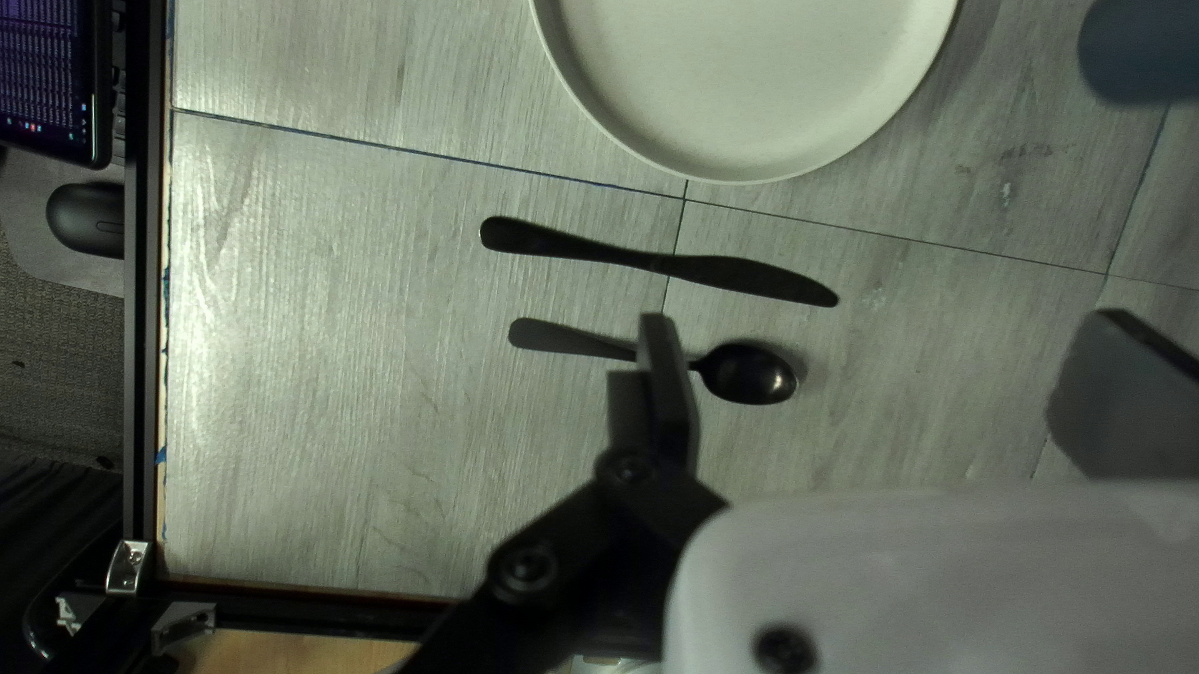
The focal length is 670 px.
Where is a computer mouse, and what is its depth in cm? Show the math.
Position in the image: (85, 219)
Endpoints: (85, 183), (85, 252)
Size in the image = 252 - 183 = 69 px
Physical size ≈ 8.4 cm
Depth = focal length × physical size / size in the image = 670 × 8.4 / 69 = 81.6 cm
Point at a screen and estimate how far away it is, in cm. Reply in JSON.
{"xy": [51, 74], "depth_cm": 36.4}
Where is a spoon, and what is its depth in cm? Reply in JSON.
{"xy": [750, 372], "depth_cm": 45.7}
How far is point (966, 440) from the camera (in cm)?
49.1
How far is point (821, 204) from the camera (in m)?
0.435
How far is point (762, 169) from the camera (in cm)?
41.2
